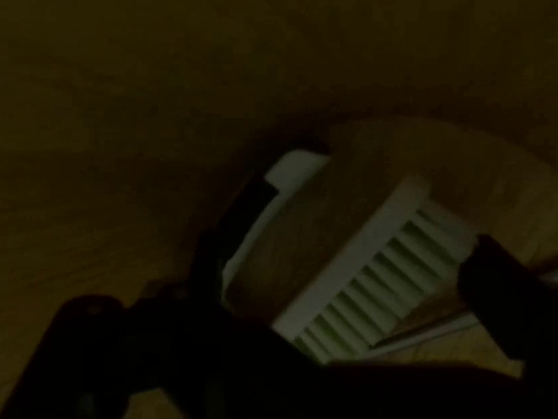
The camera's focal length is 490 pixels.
Question: Give the depth of the white brush at <371, 275> relative to the camera. Give it in millimetres.
Answer: 169 mm.

